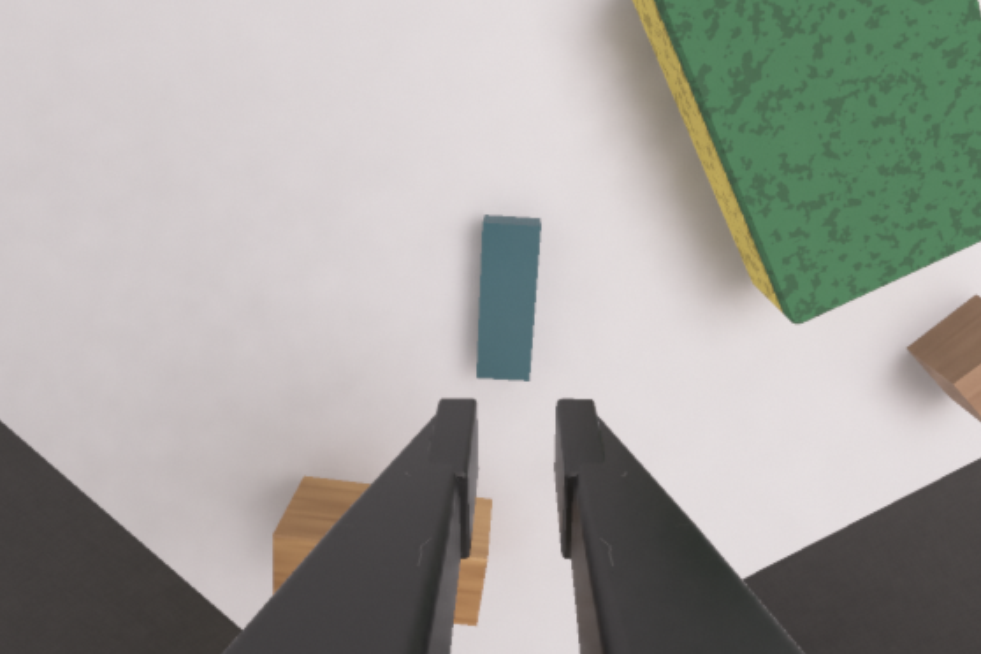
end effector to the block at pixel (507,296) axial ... 0.09 m
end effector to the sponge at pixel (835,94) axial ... 0.06 m
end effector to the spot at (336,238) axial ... 0.10 m
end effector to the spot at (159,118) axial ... 0.10 m
